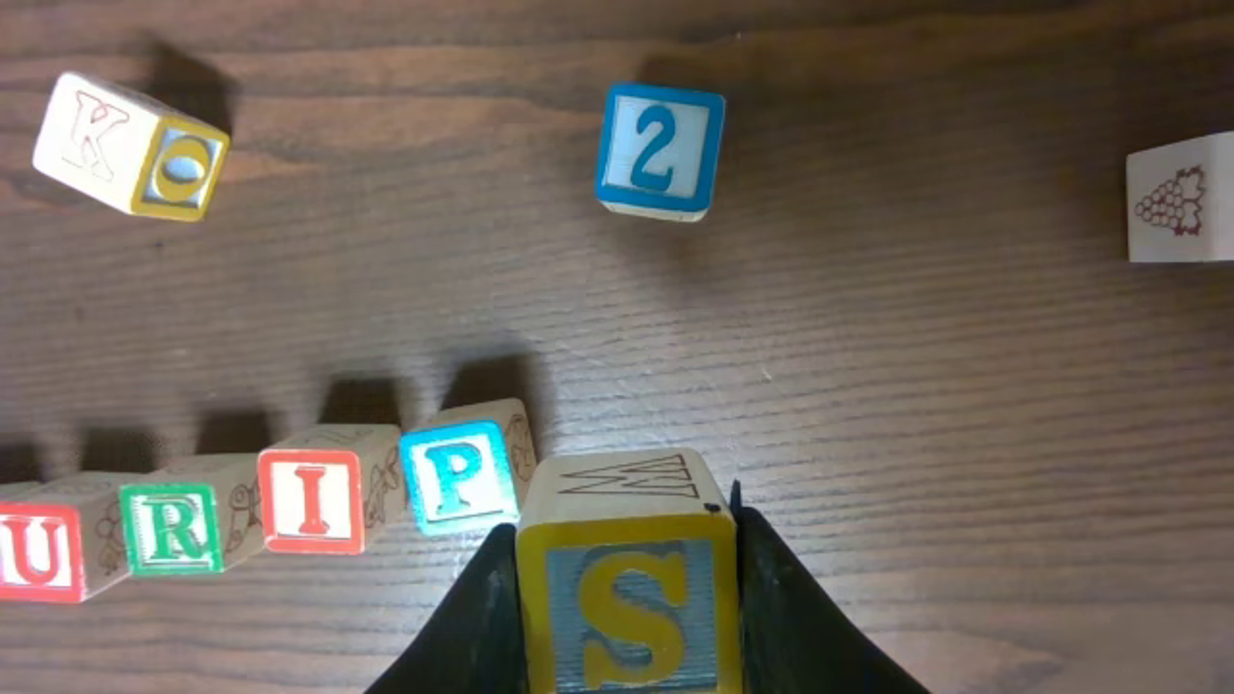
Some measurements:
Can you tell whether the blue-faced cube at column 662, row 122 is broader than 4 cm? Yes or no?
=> No.
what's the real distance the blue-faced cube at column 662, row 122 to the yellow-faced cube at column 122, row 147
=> 14.7 cm.
